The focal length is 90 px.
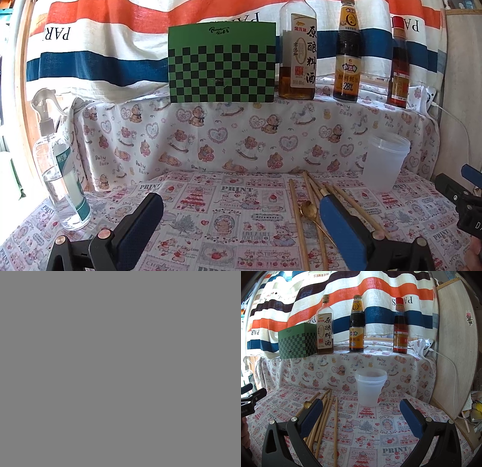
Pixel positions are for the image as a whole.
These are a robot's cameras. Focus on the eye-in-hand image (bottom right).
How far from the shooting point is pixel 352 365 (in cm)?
32.7

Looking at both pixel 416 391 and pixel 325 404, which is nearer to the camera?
pixel 325 404

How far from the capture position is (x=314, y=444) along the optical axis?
133mm

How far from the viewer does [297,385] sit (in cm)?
36.0

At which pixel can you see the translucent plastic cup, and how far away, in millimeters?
(370,387), 245 millimeters

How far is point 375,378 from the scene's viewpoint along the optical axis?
23.6cm

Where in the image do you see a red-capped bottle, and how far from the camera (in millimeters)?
[400, 327], 318 millimeters

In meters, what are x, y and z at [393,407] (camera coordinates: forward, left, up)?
(0.271, -0.102, -0.110)

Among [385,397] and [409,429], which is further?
[385,397]

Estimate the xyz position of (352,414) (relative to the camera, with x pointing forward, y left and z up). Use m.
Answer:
(0.242, 0.024, -0.118)

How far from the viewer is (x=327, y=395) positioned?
32.5cm

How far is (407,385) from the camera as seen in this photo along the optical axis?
350 mm

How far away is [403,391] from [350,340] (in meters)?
0.298

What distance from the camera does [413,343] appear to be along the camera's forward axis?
380 millimetres

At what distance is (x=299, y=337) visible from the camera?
10.69 inches

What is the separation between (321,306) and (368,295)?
0.764ft

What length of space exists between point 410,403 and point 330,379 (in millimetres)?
317

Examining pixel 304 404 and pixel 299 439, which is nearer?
pixel 299 439

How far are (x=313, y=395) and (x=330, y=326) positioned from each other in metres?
0.272
